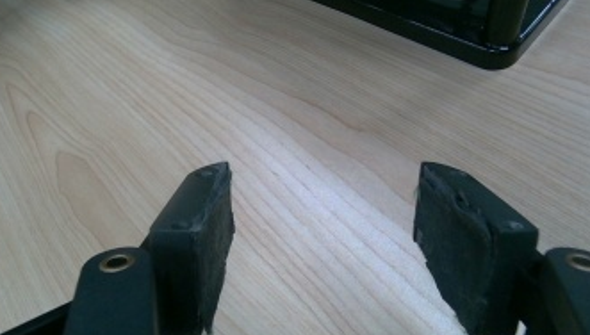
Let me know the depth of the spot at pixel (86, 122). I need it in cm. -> 26.0 cm
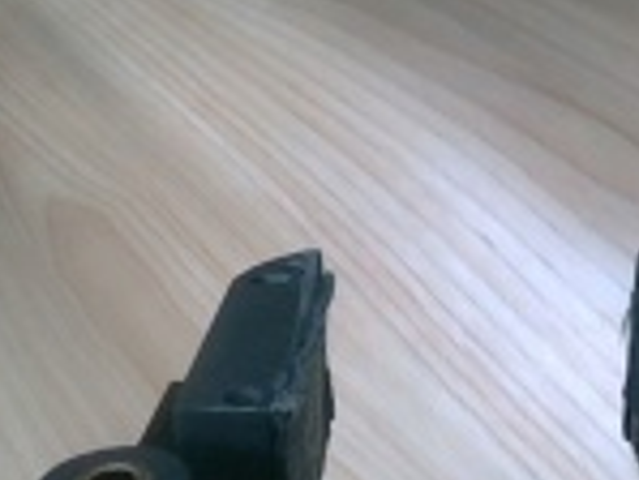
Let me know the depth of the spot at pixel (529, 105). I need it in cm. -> 26.0 cm
